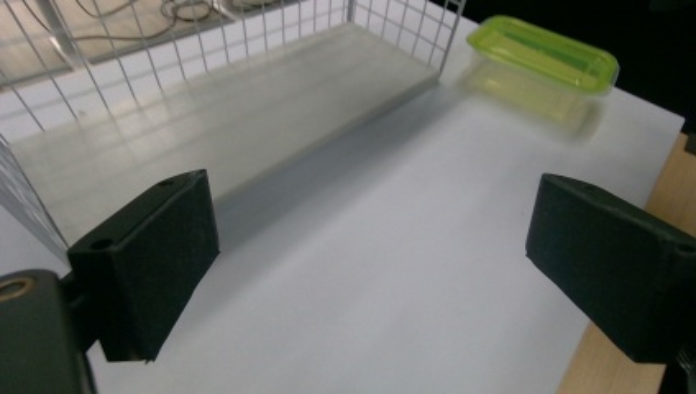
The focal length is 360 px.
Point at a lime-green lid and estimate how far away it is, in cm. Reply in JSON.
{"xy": [517, 45], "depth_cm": 46.0}
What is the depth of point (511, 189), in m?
0.33
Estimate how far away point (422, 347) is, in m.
0.23
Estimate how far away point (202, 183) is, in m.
0.09
